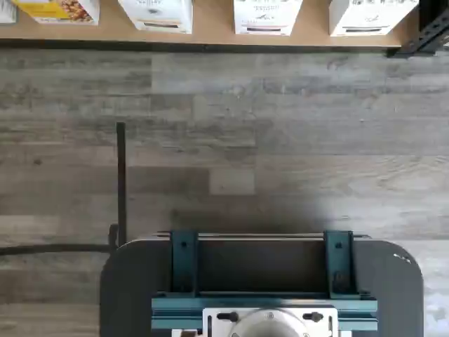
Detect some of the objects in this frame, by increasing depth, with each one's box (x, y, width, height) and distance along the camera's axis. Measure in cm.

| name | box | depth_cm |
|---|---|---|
| black metal shelf | [387, 0, 62, 58] | 79.9 |
| white box | [329, 0, 90, 37] | 80.4 |
| white box | [234, 0, 68, 36] | 81.3 |

